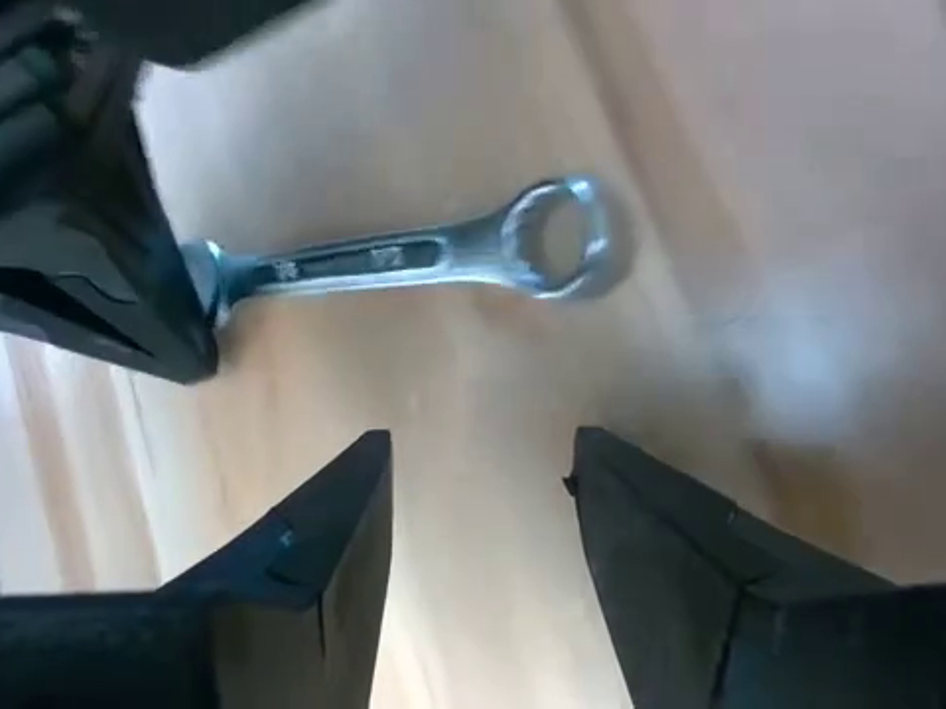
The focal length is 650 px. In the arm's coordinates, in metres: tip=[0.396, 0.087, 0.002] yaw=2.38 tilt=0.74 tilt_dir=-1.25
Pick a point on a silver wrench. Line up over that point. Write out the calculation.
Silver wrench: at (485, 249)
Spot straight below the gripper: (541, 451)
Offset right in the image ≈ -0.010 m
Offset up in the image ≈ 0.037 m
Image right, in the arm's axes = (cos(yaw), sin(yaw)) = (cos(2.38), sin(2.38)) = (-0.724, 0.690)
Image up, in the arm's axes = (-sin(yaw), cos(yaw)) = (-0.690, -0.724)
Move = offset right · image right + offset up · image up = -0.010 · (-0.724, 0.690) + 0.037 · (-0.690, -0.724) = (-0.018, -0.034) m
Goal = tip + move = (0.396, 0.087) + (-0.018, -0.034) = (0.378, 0.053) m
Distance to move = √((-0.018)² + (-0.034)²) = 0.038 m
Lined up to begin with (within 0.02 m)? 0.038 ≥ 0.02, so no
